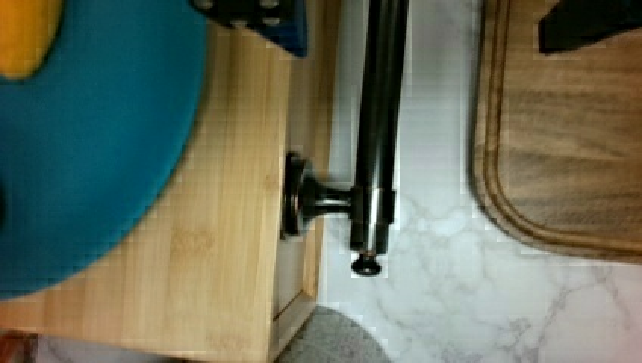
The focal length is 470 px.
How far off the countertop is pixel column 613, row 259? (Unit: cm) 1.7 cm
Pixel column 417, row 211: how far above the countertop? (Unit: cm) 0.0 cm
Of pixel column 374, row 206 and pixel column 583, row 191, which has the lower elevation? Pixel column 583, row 191
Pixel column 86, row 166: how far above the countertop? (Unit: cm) 13.4 cm
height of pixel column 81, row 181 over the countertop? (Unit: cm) 13.4 cm
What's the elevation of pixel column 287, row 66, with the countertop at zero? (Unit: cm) 12.7 cm
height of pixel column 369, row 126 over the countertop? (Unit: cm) 8.7 cm
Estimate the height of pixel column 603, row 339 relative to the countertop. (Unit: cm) 0.0 cm
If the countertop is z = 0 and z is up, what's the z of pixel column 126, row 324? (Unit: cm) 12.5 cm
